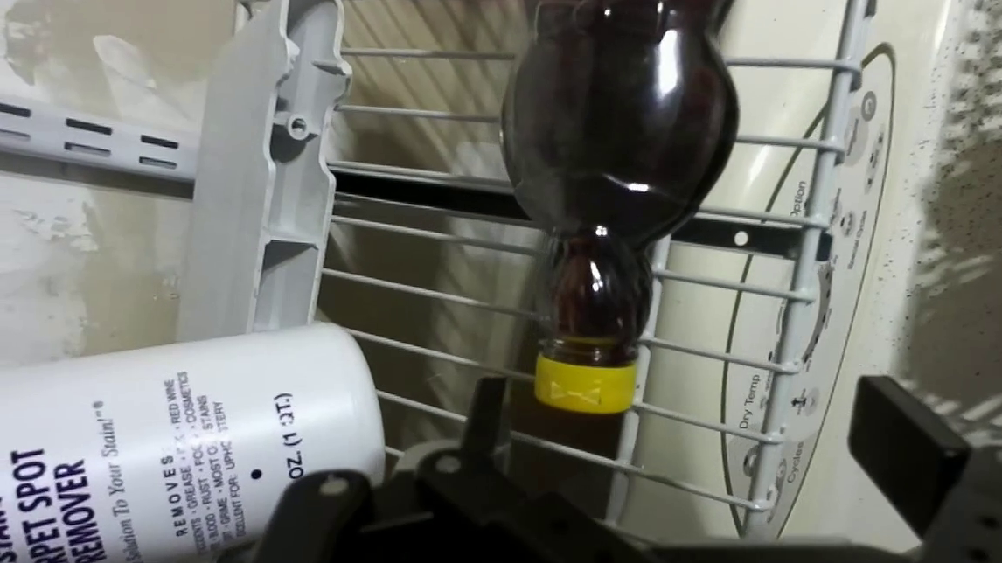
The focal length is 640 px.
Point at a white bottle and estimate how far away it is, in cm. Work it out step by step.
Position in the image: (160, 440)
Opposite edges: (161, 346), (196, 555)
Size in pixels = sqrt((196 - 161)^2 + (555 - 346)^2) = 212 px
True size: about 7.5 cm
Depth = focal length * true size / size in pixels = 640 * 7.5 / 212 = 22.6 cm
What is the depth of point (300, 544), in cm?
9.4
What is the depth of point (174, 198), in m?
0.35
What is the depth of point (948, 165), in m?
0.46
